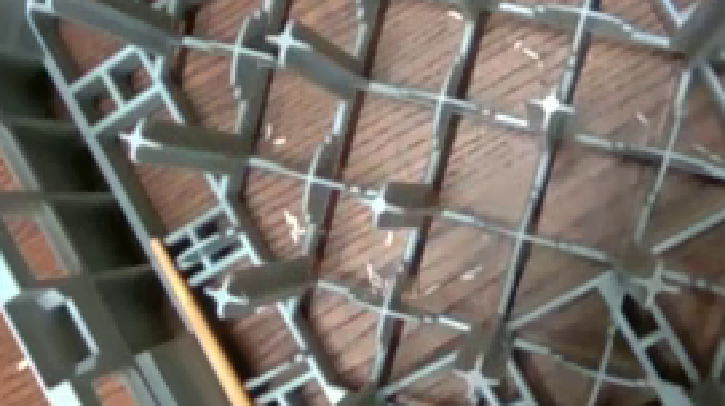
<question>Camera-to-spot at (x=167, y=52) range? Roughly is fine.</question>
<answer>34 cm</answer>
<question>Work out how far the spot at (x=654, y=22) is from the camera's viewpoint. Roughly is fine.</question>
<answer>30 cm</answer>
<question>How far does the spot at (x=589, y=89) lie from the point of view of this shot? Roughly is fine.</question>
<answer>31 cm</answer>
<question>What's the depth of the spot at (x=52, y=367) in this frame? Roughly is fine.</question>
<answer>25 cm</answer>
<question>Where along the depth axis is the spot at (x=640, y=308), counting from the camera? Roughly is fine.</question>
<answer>30 cm</answer>
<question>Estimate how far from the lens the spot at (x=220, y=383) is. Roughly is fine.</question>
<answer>32 cm</answer>
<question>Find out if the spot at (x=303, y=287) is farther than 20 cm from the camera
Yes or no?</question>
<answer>yes</answer>
